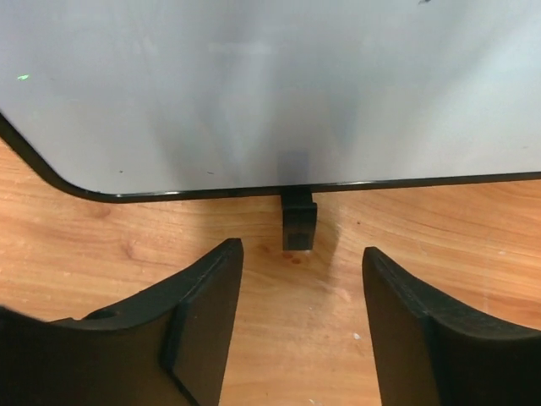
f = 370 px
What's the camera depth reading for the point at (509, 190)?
About 17.9 cm
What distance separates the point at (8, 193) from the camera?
About 16.0 cm
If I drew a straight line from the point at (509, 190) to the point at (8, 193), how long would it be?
About 23.3 cm
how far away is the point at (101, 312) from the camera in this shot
About 8.1 cm
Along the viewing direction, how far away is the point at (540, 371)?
About 4.0 cm
